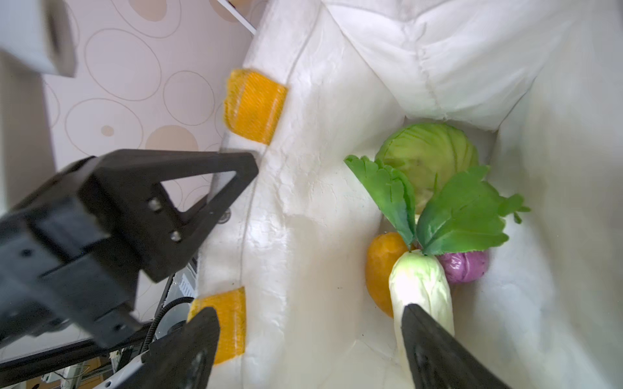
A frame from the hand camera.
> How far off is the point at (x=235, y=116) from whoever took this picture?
138 mm
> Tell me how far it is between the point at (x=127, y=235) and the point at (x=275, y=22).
137 mm
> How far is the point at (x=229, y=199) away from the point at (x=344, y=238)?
131 mm
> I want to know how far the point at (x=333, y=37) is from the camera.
141 mm
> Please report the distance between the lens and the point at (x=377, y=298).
235 mm
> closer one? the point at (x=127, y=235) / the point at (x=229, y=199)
The point at (x=127, y=235)
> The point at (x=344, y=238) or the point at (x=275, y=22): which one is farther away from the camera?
The point at (x=344, y=238)
